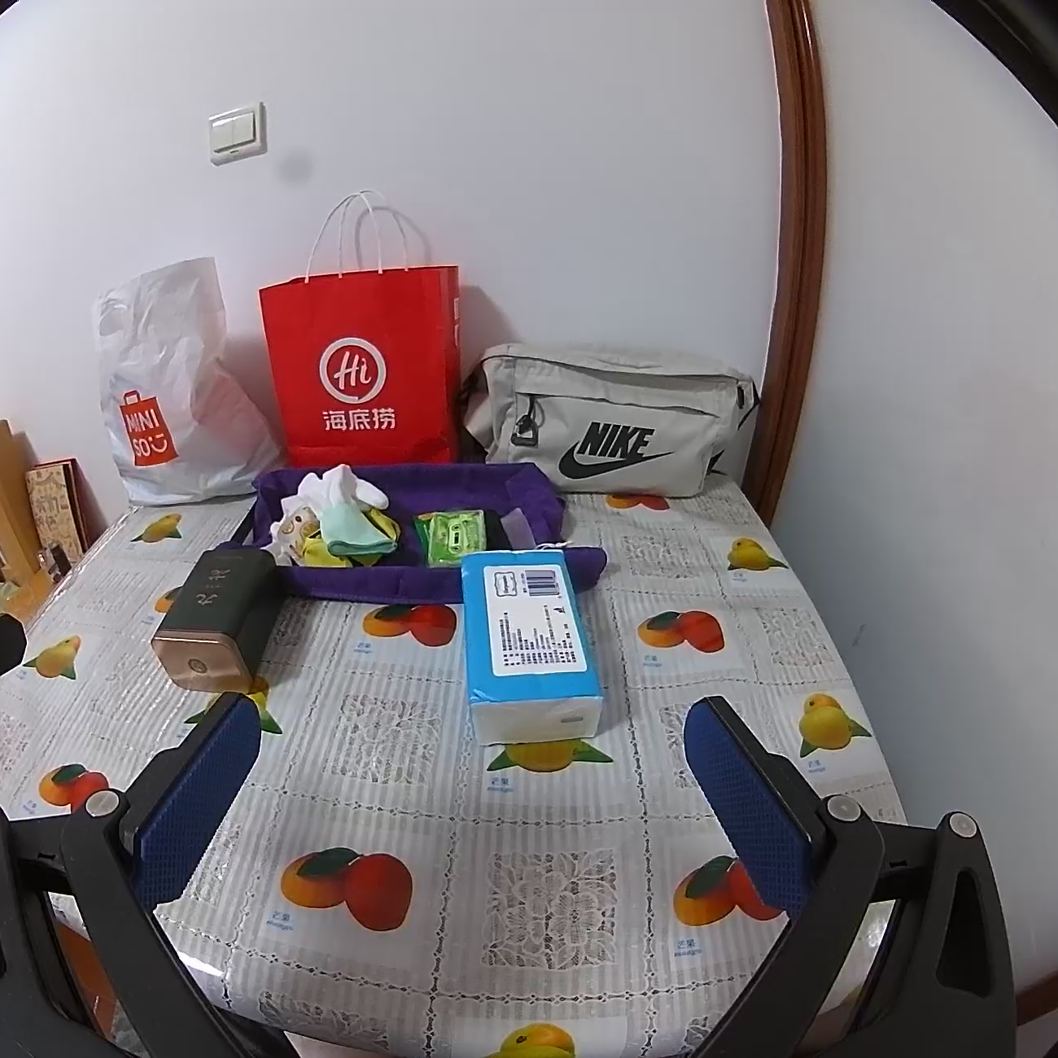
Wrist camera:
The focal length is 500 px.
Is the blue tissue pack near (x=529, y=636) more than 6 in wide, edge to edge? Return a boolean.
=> false
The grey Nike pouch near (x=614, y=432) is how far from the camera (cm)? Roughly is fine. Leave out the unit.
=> 58
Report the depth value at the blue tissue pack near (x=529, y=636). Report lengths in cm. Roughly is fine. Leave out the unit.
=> 35
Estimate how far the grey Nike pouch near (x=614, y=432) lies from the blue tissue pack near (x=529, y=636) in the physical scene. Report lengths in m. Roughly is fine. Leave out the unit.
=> 0.33
